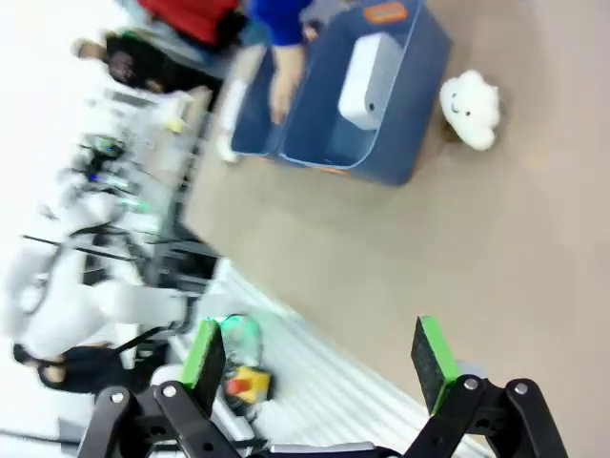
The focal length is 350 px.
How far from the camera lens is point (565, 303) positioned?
0.26m

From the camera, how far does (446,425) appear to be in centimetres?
7.4

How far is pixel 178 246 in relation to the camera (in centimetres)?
199.2

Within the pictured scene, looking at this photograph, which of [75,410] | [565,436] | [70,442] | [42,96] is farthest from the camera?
[42,96]

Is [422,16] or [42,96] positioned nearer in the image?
[422,16]

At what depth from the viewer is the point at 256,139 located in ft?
2.35

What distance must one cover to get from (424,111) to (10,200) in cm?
415.0

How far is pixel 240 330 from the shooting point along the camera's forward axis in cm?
90.9

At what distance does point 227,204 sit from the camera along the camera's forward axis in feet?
2.78

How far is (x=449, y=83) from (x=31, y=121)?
4.05 meters

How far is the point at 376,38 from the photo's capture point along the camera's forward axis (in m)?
0.43

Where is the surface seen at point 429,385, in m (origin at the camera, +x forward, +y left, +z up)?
(0.105, -0.042, -0.051)

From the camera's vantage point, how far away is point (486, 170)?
0.36 m

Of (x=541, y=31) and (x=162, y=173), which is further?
(x=162, y=173)

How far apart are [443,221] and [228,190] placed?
60.3 centimetres

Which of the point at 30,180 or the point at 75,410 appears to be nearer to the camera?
the point at 75,410

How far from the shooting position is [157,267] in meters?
1.89

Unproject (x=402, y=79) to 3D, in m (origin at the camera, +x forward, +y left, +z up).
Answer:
(0.379, -0.118, 0.189)

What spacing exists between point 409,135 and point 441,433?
0.40 metres

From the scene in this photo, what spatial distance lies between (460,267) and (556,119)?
204 mm

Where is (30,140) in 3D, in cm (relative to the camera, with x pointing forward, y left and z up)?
(276.9, 297.7, 102.0)

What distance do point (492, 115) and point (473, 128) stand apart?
2.7 centimetres

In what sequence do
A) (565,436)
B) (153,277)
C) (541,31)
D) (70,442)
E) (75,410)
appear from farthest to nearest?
(75,410) > (153,277) > (70,442) > (541,31) > (565,436)
